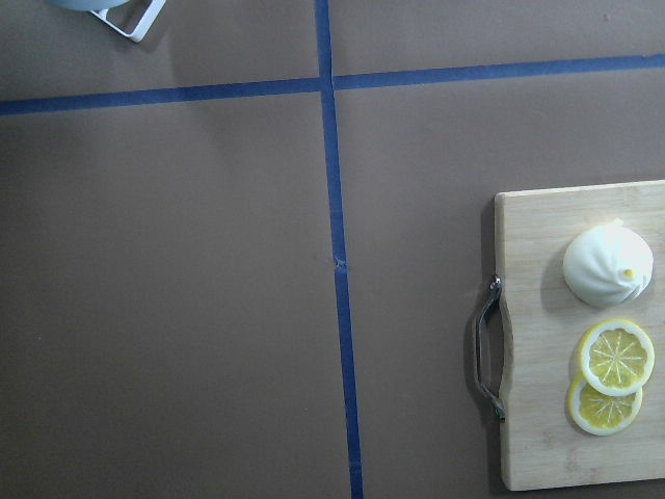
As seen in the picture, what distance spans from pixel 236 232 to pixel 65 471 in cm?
24.0

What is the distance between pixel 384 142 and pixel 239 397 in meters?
0.23

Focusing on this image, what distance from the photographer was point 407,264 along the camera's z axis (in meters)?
0.37

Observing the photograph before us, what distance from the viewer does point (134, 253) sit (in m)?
0.36

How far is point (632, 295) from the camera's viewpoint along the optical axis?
1.095 ft

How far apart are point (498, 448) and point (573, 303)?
134 millimetres

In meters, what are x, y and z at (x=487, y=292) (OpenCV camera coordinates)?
(0.120, 0.031, 0.376)

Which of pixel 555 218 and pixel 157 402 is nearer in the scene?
pixel 555 218

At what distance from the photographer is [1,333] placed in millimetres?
371

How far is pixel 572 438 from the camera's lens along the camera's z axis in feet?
1.24

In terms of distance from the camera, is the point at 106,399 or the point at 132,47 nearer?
the point at 132,47

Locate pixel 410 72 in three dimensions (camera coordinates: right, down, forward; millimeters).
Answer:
(56, -130, 350)

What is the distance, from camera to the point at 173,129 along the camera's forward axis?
0.35m

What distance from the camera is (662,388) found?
0.37m

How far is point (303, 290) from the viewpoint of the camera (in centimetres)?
37.2

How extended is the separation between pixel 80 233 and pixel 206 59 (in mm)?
159

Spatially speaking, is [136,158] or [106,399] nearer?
[136,158]

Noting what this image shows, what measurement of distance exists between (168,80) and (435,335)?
0.28 m

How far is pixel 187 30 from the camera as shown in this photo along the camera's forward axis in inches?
13.49

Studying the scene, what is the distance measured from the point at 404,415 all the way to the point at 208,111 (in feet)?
0.91

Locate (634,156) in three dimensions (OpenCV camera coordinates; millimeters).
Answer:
(227, -72, 363)
